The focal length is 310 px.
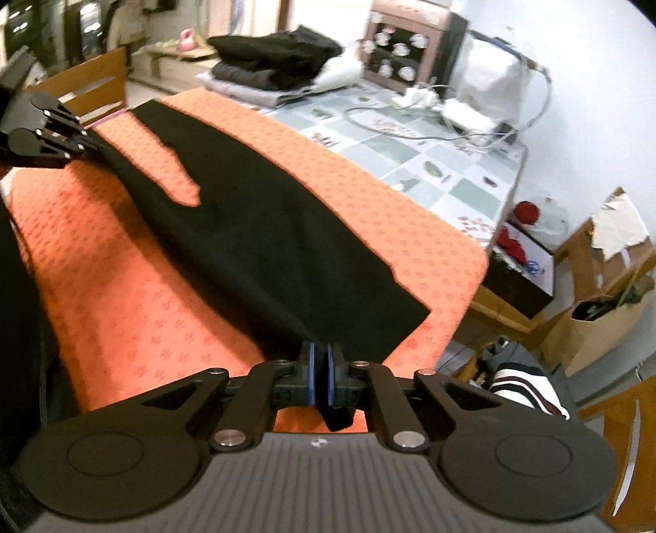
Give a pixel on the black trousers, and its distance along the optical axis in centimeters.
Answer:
(262,229), 35.0 centimeters

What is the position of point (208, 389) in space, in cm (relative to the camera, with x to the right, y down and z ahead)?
(-3.0, 3.1, 7.5)

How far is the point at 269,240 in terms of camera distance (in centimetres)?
34.2

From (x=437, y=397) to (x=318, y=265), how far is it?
26.2cm

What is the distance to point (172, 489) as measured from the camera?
0.124 feet

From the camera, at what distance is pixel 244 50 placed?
0.556 m

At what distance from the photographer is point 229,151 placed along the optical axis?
0.455m

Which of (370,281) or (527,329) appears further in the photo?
(527,329)

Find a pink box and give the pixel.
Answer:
(410, 49)

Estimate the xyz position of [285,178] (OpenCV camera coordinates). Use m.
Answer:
(-0.050, -0.140, 0.420)

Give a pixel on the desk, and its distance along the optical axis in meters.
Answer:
(463,172), 0.565 meters

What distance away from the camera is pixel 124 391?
8.56 inches

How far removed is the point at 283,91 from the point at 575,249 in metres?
1.052

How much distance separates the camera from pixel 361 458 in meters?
0.050

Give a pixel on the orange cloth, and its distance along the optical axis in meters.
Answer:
(122, 295), 0.277 meters

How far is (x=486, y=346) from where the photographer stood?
0.672 metres

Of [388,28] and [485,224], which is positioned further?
[388,28]

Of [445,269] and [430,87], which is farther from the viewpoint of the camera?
[430,87]

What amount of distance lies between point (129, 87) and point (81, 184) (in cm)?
382.2

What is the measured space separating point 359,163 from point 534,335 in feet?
2.464

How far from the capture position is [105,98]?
77.5 cm
